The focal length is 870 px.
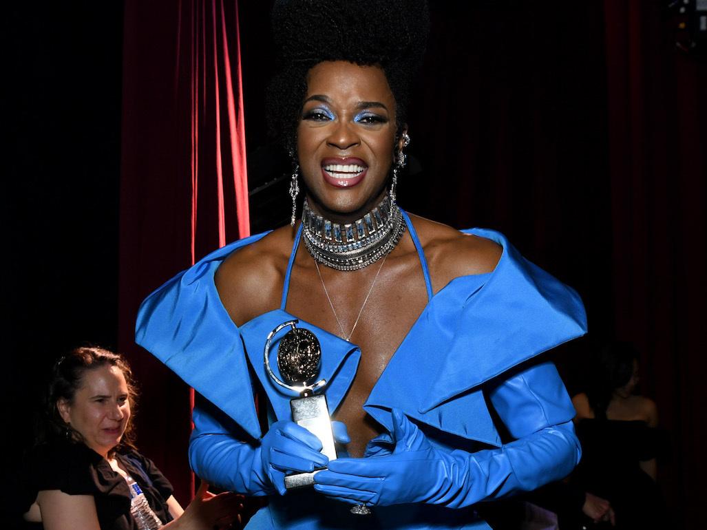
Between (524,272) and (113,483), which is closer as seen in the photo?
(524,272)

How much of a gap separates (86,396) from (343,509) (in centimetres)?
107

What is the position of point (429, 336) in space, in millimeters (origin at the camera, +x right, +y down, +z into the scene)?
(129, 123, 1475)

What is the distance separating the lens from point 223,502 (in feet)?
7.16

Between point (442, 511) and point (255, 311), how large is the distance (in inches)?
19.7

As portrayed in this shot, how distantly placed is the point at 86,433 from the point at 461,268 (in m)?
1.21

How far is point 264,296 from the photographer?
1.64 meters

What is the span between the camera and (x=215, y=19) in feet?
8.99

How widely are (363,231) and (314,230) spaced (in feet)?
0.31

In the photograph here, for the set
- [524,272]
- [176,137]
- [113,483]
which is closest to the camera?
[524,272]

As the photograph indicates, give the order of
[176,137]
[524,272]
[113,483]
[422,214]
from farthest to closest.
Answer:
[422,214]
[176,137]
[113,483]
[524,272]

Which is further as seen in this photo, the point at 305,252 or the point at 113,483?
the point at 113,483

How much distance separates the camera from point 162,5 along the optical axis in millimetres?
2534

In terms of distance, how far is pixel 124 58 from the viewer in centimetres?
246

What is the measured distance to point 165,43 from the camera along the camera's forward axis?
254 centimetres

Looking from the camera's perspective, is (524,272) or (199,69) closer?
(524,272)

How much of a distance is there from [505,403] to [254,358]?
1.45 ft

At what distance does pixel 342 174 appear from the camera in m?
1.54

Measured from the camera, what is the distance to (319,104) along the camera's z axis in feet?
5.10

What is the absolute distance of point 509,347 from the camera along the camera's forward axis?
1.43 metres

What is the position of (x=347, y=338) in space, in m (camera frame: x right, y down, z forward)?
(-0.01, 0.13, 1.58)

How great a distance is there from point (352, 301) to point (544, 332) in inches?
14.4

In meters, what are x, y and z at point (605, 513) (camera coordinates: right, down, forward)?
(0.96, 0.94, 3.28)
